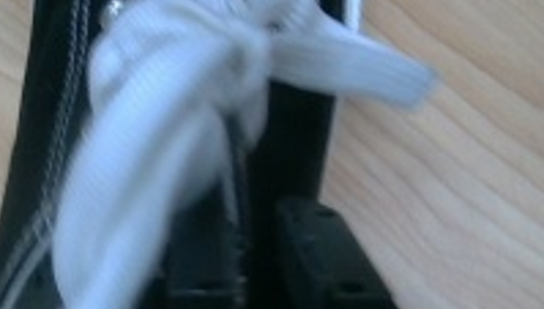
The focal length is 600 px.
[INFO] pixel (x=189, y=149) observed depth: 9.7 centimeters
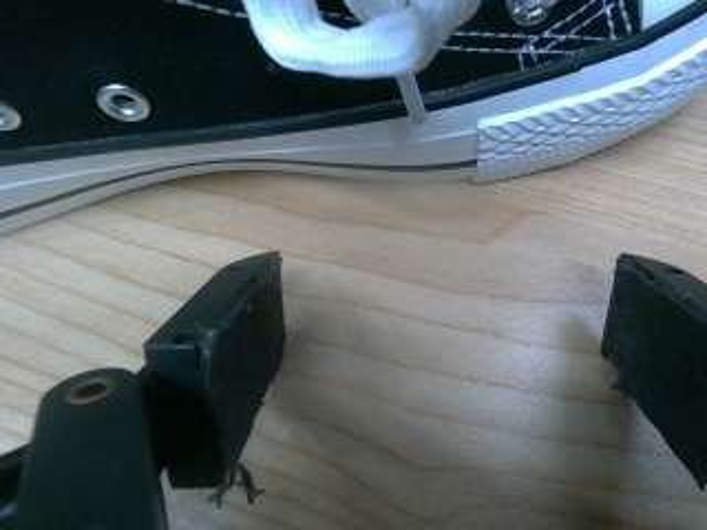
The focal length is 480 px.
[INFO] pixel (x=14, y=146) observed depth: 9.8 centimeters
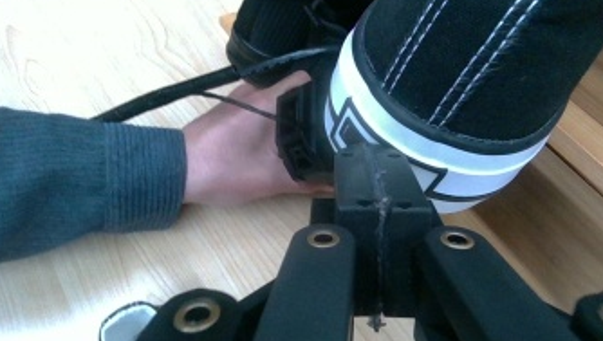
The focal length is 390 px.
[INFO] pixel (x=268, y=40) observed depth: 34.7 centimeters
